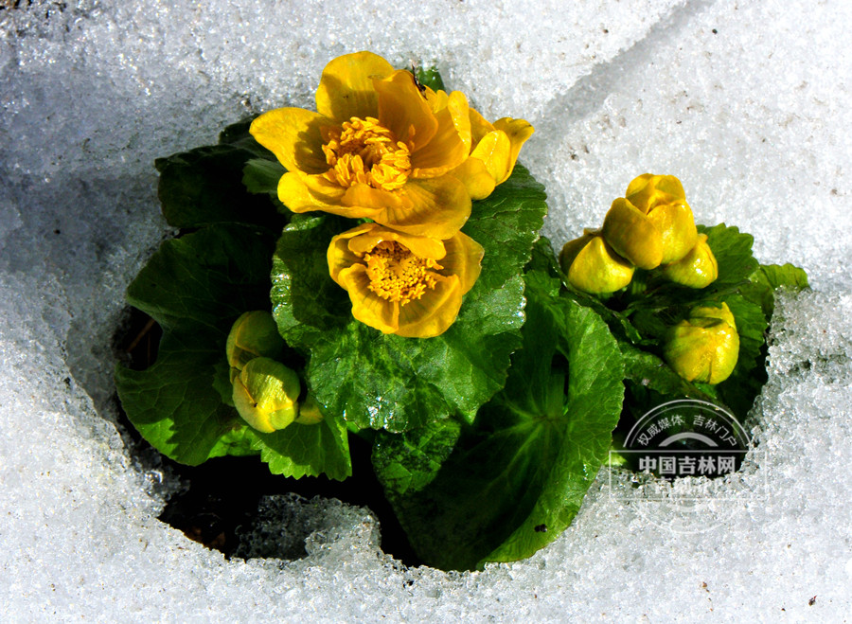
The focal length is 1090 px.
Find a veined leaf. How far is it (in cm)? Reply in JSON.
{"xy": [399, 361], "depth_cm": 20.1}
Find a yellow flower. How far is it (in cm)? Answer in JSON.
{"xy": [372, 151], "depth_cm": 18.1}
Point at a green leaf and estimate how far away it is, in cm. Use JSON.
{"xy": [512, 445], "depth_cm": 22.2}
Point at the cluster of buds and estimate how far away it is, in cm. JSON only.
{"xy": [641, 241], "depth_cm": 20.7}
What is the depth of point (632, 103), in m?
0.25
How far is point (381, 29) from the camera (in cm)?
23.9
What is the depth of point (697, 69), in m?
0.25
